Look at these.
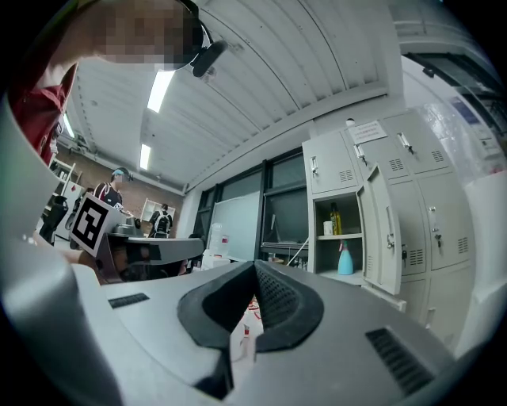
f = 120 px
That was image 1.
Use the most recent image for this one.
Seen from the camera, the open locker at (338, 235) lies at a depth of 1.8 feet.
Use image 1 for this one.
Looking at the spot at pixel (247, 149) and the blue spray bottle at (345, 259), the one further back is the spot at pixel (247, 149).
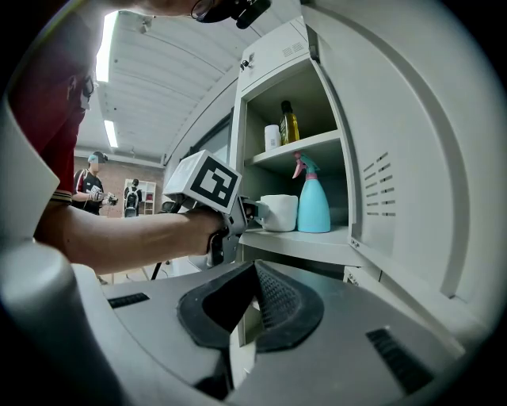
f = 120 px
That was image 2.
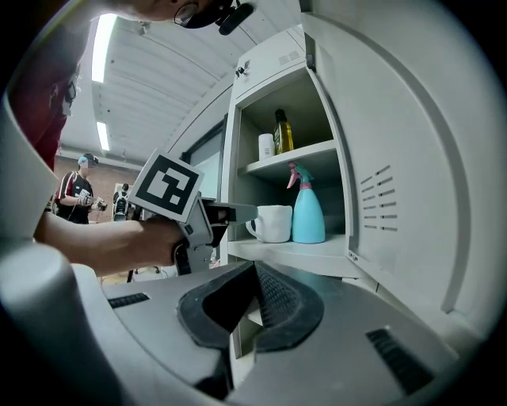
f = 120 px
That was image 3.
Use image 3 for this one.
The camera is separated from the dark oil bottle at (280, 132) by 1.1 feet.
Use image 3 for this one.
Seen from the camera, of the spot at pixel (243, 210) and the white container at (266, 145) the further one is the white container at (266, 145).
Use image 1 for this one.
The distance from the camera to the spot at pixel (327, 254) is 2.7 feet.
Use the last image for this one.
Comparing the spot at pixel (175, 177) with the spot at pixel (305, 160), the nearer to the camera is the spot at pixel (175, 177).
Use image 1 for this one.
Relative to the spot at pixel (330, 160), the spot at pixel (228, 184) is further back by 8.2 feet.
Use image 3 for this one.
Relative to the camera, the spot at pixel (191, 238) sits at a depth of 0.4 feet.
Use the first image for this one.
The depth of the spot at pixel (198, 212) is 12.0 feet.
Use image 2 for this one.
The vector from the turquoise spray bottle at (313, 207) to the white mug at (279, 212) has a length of 0.3 feet.
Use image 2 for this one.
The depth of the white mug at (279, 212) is 0.9 feet.
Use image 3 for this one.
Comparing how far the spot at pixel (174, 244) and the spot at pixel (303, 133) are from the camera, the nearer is the spot at pixel (174, 244).
